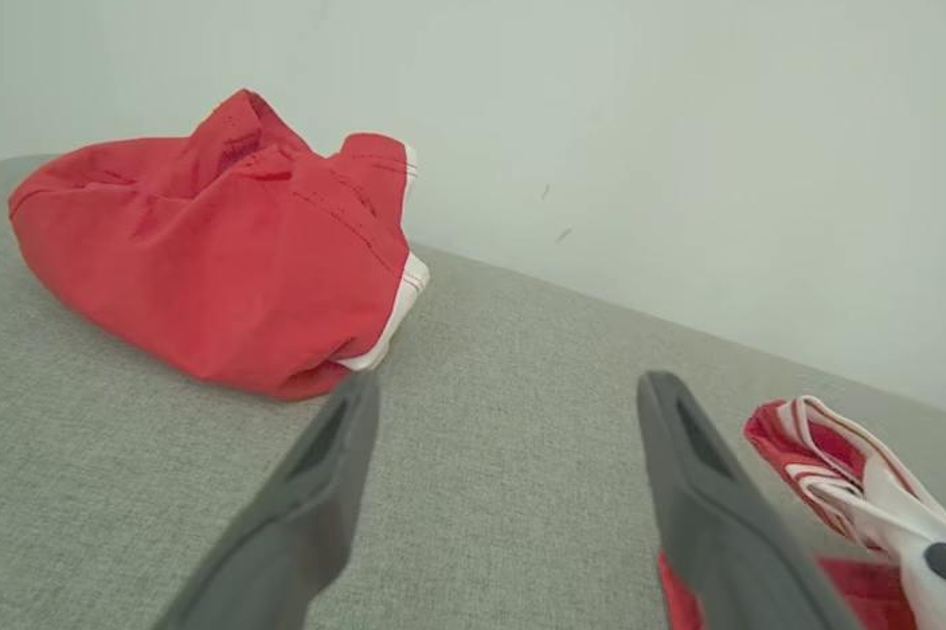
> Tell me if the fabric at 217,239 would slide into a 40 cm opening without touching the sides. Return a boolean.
True
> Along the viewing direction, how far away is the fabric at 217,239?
About 29.2 cm
